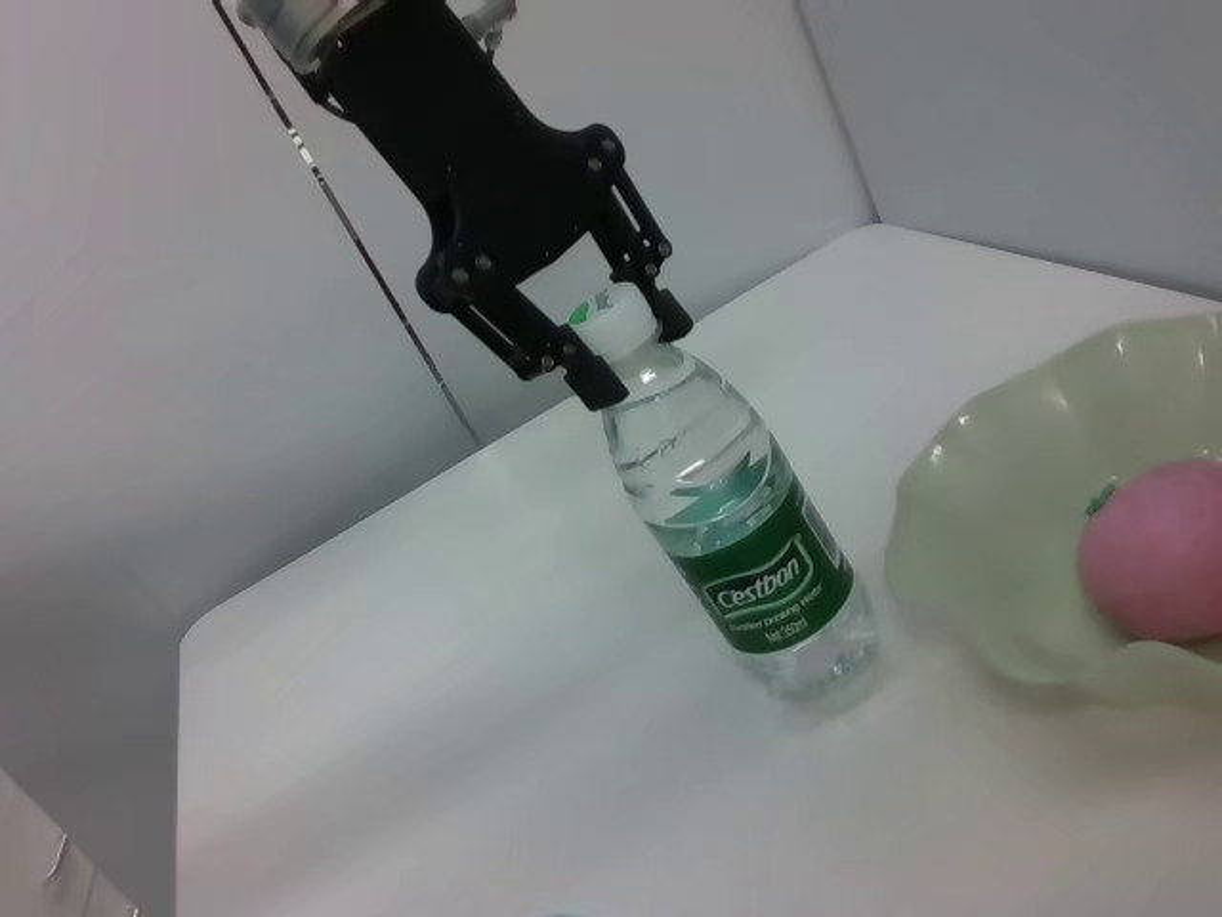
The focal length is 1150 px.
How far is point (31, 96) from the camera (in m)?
0.703
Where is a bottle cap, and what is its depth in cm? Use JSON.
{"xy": [613, 323], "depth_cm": 40.2}
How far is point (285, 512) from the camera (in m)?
0.844
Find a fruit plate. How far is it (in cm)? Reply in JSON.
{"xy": [995, 501], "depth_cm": 49.2}
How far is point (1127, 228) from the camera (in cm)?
64.2
